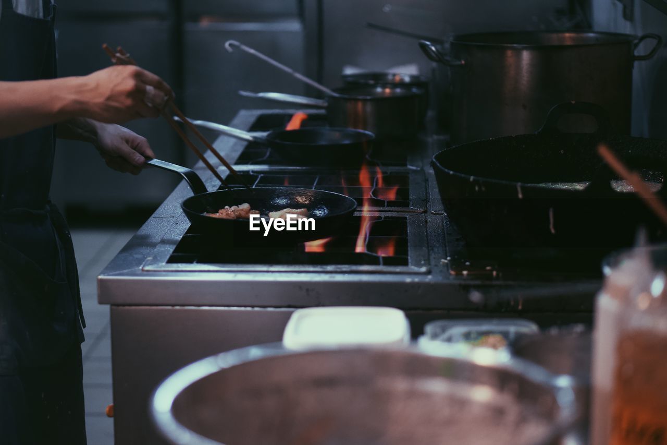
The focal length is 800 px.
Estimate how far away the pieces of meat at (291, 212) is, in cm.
148.4
